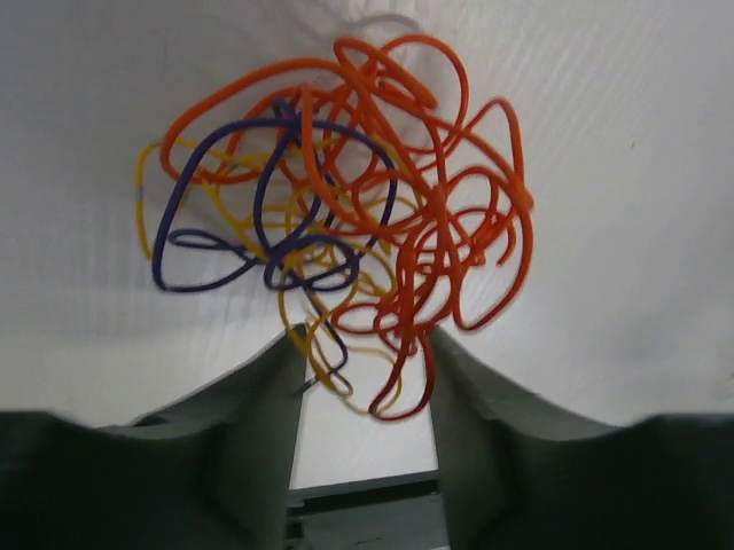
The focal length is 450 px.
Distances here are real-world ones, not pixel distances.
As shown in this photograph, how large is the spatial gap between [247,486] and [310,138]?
0.066 m

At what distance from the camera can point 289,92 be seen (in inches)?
4.04

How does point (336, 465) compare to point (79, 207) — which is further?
point (336, 465)

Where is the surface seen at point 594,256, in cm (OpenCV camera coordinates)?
(9.3, -1.1, 18.6)

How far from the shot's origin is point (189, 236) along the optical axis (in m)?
0.123

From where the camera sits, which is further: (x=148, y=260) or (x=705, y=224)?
(x=705, y=224)

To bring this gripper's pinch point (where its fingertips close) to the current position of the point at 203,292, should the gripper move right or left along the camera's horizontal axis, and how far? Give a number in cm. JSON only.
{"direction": "left", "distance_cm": 5.0}

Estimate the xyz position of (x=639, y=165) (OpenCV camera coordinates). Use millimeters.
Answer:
(94, -41, 156)

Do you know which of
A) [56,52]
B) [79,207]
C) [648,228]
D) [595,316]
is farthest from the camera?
[595,316]

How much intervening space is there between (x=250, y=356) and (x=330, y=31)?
11.3 centimetres

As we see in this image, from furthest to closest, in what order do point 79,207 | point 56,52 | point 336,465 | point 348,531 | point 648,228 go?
point 348,531 → point 336,465 → point 648,228 → point 79,207 → point 56,52

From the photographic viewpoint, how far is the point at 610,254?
0.619 feet

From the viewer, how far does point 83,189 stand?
0.107 m

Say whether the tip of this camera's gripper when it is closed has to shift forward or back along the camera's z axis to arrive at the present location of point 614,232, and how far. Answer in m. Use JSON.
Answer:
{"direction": "forward", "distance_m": 0.029}

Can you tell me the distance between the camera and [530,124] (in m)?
0.131

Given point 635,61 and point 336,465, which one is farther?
point 336,465

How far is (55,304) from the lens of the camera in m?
0.127

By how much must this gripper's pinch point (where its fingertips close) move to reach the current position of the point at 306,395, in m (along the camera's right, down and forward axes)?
(-0.026, 0.032, 0.046)

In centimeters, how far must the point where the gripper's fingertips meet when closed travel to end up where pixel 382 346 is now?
3.9

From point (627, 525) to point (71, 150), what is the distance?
0.121 metres

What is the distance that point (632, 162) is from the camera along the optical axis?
154 millimetres

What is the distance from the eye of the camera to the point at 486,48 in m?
0.111

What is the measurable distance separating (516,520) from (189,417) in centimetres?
5.3

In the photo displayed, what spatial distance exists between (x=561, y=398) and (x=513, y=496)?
242mm

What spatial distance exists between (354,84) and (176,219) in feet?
0.199

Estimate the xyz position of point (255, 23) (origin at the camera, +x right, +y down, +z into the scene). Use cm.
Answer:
(-2.4, -5.4, 9.3)

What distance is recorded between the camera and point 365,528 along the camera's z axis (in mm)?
338
